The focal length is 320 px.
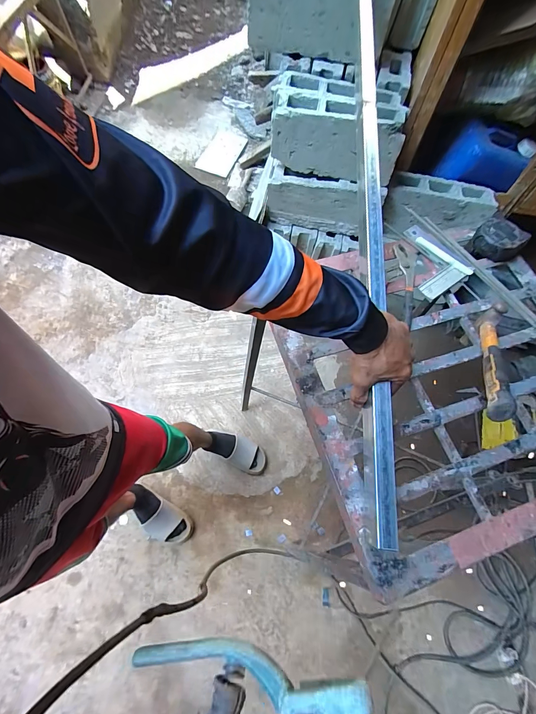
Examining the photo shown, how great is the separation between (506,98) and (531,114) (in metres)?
0.103

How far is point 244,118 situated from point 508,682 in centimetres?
266.1

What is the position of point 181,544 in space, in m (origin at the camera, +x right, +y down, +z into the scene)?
(-0.306, 0.662, 1.145)

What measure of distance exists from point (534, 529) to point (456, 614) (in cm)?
97.1

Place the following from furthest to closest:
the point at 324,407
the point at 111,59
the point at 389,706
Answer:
1. the point at 111,59
2. the point at 389,706
3. the point at 324,407

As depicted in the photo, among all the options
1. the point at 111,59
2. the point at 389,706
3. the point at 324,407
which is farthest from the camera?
the point at 111,59

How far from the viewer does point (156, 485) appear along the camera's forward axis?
1.224 meters

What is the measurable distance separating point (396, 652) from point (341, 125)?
164.1 cm

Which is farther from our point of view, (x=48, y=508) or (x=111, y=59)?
(x=111, y=59)

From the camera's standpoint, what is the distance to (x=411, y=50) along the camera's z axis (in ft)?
3.417

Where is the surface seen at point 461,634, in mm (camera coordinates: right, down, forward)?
(653, 938, 1093)

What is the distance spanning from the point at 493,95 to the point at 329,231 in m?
0.628

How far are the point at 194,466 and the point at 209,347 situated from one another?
20.33 inches

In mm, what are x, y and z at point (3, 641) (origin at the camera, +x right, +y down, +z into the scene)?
(-857, 921, 1049)

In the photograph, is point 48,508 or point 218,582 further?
point 218,582

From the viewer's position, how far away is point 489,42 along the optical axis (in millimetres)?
888

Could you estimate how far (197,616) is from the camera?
1090mm

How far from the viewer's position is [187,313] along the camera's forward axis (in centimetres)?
151.7

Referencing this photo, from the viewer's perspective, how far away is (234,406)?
1.373 metres

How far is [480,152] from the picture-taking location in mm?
1048

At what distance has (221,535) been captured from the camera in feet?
3.849

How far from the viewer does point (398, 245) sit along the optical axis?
0.649m

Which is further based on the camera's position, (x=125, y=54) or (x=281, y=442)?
(x=125, y=54)
